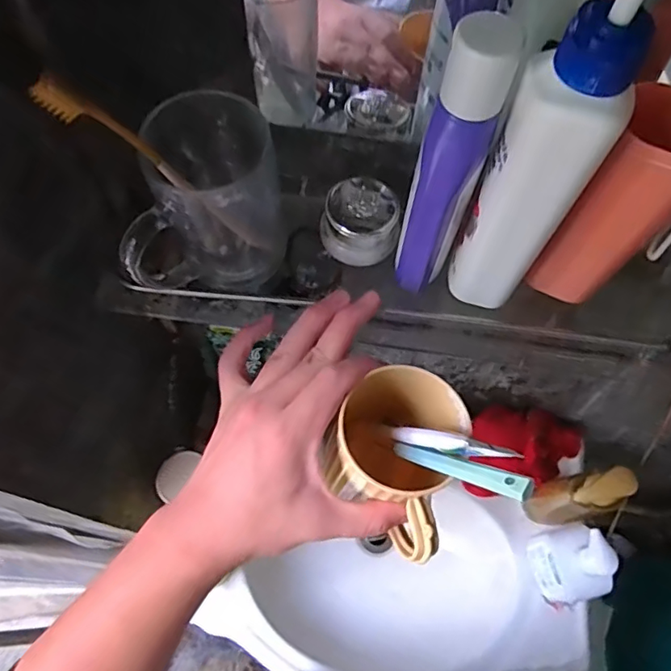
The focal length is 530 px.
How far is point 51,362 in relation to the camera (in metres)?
0.420

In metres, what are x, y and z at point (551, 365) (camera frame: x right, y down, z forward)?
(0.281, 0.039, 0.683)

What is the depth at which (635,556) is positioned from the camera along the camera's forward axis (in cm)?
140.0

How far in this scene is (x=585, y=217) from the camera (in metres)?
0.320

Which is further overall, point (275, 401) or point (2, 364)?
point (2, 364)

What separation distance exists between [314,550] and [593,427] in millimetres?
502

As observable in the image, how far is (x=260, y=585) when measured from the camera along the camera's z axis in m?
0.890

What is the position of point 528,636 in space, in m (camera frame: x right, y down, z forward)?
(0.263, 0.410, 0.714)

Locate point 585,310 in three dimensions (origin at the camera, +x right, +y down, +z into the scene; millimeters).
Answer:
(255, -26, 538)

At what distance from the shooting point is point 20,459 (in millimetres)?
421

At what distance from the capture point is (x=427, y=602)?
791mm

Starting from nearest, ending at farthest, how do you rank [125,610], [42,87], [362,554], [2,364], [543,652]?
[42,87] → [125,610] → [2,364] → [543,652] → [362,554]

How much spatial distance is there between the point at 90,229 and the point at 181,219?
0.600ft

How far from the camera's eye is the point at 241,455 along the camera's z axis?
12.86 inches

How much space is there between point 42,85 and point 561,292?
34.8 centimetres

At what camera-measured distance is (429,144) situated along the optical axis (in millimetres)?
283

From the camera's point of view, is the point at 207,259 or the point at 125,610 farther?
the point at 207,259

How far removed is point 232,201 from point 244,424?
0.135 m

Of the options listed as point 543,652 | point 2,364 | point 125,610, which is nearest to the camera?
point 125,610

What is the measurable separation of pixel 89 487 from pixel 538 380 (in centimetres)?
55.4

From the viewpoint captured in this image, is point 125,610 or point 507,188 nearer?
point 507,188

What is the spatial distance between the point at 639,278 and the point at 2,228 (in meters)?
0.533

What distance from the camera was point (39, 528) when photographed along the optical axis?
0.660 meters
